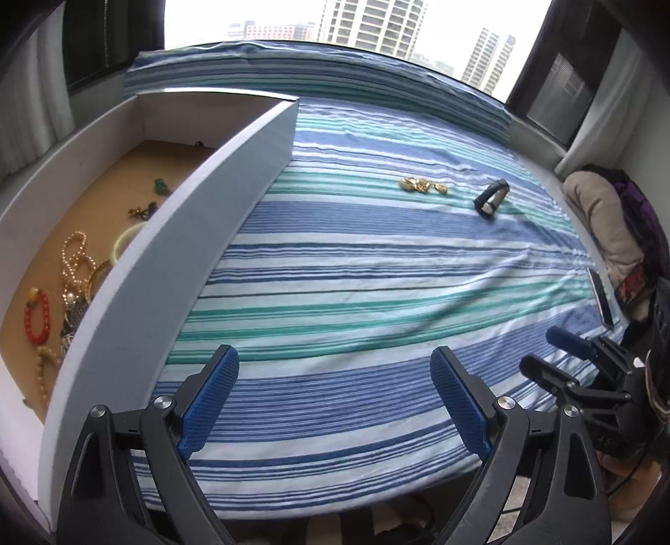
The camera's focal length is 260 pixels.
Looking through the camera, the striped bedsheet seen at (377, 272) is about 26.9 centimetres away.
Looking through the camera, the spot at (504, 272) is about 30.7 centimetres away.
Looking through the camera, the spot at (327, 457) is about 16.5 centimetres away.
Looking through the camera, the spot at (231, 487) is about 13.6 centimetres away.
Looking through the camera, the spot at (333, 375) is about 20.4 centimetres away.
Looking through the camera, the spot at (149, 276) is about 13.5 centimetres away.
